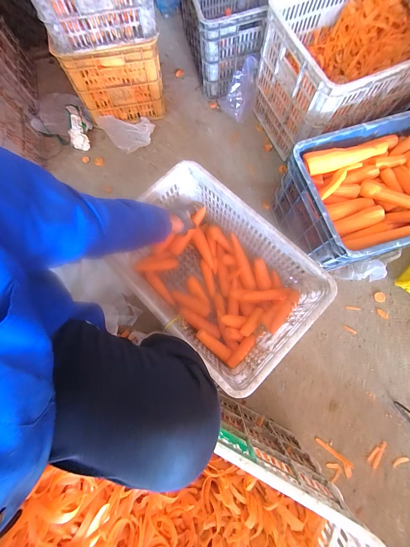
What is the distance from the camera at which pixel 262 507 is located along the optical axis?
46.5 cm

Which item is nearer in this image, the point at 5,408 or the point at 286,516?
the point at 5,408

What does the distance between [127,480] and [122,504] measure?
350 mm

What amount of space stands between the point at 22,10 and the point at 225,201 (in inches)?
53.75

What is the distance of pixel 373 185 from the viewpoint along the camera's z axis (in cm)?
59.4

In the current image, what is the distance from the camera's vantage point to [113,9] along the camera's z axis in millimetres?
614

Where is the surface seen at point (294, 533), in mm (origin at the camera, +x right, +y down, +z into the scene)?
(204, 593, 469)

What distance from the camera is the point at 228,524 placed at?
18.91 inches

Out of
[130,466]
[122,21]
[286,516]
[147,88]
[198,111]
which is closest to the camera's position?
[130,466]

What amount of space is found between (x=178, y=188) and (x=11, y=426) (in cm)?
59.5

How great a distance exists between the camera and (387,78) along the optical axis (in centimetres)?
60.3

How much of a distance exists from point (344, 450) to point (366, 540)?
0.39 meters

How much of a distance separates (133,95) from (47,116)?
0.43 metres

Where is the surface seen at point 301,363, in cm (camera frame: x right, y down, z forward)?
(33.6, 31.5, 71.8)

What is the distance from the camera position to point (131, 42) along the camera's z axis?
68.2cm

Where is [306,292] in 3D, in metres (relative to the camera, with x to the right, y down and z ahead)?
(0.293, 0.056, 0.596)

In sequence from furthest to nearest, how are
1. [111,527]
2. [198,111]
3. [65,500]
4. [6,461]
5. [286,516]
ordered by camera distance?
[198,111]
[286,516]
[111,527]
[65,500]
[6,461]

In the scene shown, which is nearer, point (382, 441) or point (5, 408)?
point (5, 408)

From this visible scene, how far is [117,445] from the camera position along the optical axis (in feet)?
0.75

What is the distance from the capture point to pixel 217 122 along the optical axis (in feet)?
3.07

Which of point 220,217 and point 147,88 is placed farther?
point 147,88

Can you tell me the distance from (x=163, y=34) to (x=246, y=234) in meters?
1.26

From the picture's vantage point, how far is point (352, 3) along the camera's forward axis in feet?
2.38
